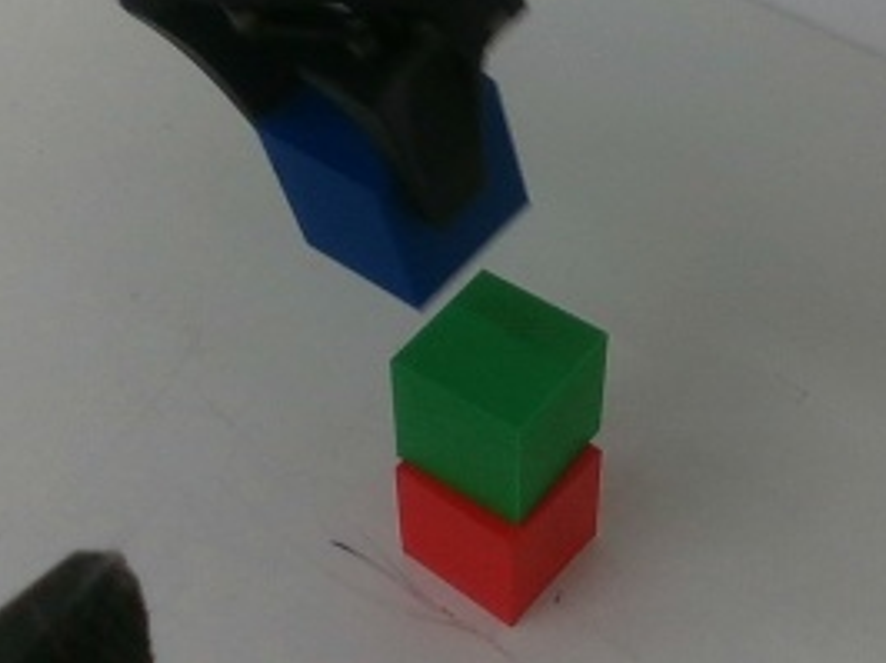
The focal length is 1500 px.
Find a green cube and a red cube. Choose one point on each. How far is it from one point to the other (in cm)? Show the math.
Green cube: at (497, 388), depth ≈ 44.8 cm
Red cube: at (497, 534), depth ≈ 48.0 cm
Gap in the image plane ≈ 4.9 cm
Depth gap = 48.0 − 44.8 = 3.2 cm
Total distance = √(gap in the image plane² + depth gap²) = √(4.9² + 3.2²) = 5.9 cm
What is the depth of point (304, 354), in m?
0.601
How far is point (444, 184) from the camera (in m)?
0.362
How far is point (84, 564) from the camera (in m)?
0.111
